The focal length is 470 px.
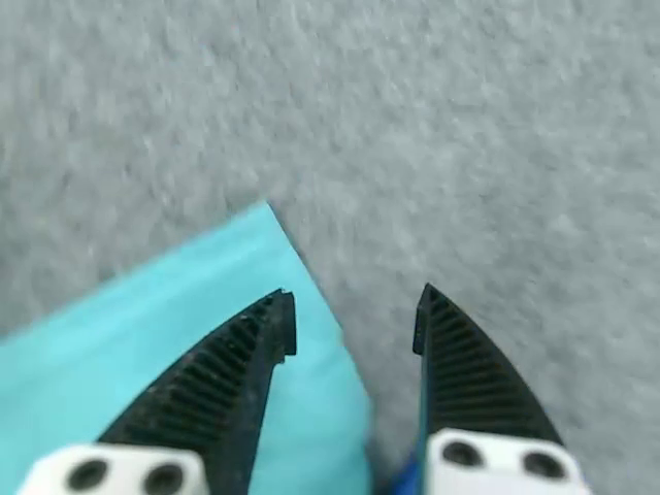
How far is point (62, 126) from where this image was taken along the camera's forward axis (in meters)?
0.154

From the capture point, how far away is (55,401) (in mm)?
157

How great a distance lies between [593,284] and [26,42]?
23.6 centimetres

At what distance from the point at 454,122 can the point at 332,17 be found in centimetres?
6.1

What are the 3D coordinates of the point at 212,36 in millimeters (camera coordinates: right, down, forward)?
(-38, -70, 161)

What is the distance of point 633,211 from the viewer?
20.8cm

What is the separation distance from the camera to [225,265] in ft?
0.554

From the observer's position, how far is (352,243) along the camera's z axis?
0.180m

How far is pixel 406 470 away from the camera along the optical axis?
0.617 ft

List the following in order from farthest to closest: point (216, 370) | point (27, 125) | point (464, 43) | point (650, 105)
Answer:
point (650, 105)
point (464, 43)
point (27, 125)
point (216, 370)

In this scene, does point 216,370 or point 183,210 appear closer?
point 216,370

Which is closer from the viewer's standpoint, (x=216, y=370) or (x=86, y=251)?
(x=216, y=370)

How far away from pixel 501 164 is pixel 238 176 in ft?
0.347

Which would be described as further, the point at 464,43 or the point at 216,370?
the point at 464,43

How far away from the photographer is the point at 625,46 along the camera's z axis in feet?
0.652

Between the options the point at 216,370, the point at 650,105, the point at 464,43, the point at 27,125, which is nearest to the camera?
the point at 216,370

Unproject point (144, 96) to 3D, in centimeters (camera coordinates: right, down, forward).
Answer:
(-6.1, -4.9, 15.9)

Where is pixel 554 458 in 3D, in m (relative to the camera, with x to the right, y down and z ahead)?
(0.036, 0.034, 0.074)

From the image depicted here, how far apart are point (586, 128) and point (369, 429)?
0.154m

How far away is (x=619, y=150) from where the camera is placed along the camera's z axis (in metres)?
0.203

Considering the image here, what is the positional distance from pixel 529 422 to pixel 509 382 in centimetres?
1.0

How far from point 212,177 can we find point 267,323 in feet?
0.231

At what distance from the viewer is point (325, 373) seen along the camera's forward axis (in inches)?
7.16
